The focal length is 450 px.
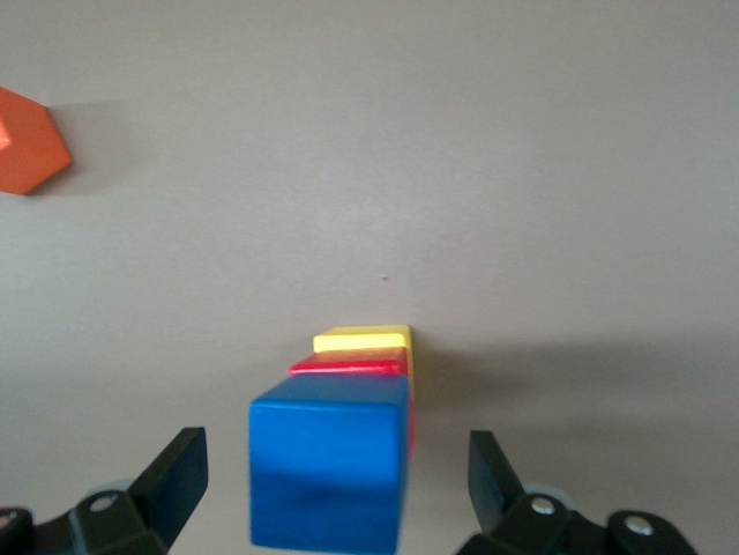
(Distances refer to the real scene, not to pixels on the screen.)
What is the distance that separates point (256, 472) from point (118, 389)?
23.2cm

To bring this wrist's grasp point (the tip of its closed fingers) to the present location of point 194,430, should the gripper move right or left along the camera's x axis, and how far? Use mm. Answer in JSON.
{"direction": "left", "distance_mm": 46}

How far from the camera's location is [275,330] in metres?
0.303

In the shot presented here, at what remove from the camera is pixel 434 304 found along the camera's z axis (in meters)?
0.286

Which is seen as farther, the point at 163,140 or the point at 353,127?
the point at 163,140

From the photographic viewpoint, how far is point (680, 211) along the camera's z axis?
264mm

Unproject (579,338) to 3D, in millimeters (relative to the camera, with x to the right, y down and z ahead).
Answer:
(127, 36, 273)

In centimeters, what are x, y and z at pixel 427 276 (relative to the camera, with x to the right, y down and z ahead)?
(3.5, -0.2, 28.7)

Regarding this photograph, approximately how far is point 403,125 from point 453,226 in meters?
0.073

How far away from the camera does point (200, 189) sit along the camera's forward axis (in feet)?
1.019

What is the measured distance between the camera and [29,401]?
1.093ft

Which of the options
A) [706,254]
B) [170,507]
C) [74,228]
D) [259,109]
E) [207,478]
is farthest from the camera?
[74,228]

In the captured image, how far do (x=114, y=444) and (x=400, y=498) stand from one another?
274 millimetres

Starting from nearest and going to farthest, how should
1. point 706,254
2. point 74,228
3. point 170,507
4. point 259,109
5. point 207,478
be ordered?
point 170,507 < point 207,478 < point 706,254 < point 259,109 < point 74,228

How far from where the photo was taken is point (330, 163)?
0.972 ft

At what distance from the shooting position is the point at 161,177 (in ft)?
1.034

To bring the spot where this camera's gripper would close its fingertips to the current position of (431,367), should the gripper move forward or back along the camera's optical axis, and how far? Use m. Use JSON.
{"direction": "forward", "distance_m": 0.123}

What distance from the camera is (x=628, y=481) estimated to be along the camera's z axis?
0.270 metres

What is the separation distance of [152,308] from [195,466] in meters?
0.206

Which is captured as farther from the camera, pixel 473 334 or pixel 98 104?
pixel 98 104

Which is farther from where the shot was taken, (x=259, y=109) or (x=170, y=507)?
(x=259, y=109)

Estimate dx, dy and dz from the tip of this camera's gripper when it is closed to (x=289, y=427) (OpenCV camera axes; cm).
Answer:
(-1.6, -1.3, -2.2)

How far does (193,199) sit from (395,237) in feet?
0.474

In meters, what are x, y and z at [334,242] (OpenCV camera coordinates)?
(-0.025, -0.024, 0.296)

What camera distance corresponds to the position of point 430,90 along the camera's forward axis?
28.6 cm

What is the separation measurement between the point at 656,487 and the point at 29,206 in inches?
18.50

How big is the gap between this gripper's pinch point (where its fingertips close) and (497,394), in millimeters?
148
